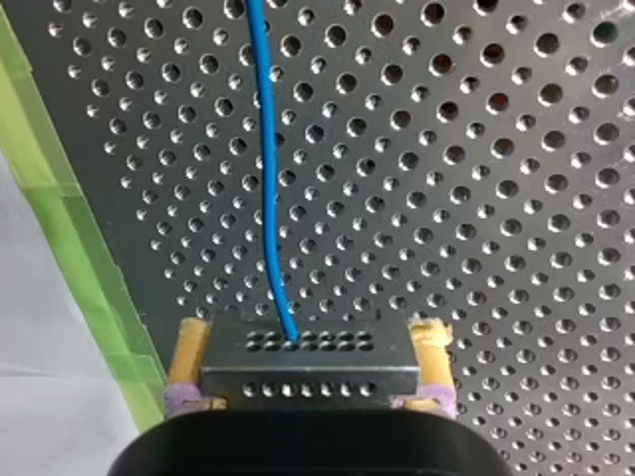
**The grey metal connector at (308, 375) is how far from the camera? (in centimeters) Reply in plain English.**
The distance between the lens and the grey metal connector at (308, 375) is 10.7 centimeters.

**distance camera the point at (199, 306)
(in centimeters) Reply in plain English.**
The z-distance from the camera to the point at (199, 306) is 35.7 centimeters.

**Along the viewing direction, how far away is the point at (135, 149)? (in centimeters) Reply in plain English.**
The distance between the lens and the point at (135, 149) is 30.6 centimeters.

**camera distance: the point at (626, 147) less than the point at (536, 391)? True or false?**
True

**How far are the grey metal connector at (308, 375) and the point at (163, 76) from each other? (in centimeters) Reply in plain English.**
Going straight from the grey metal connector at (308, 375) to the point at (163, 76) covers 21.2 centimeters.

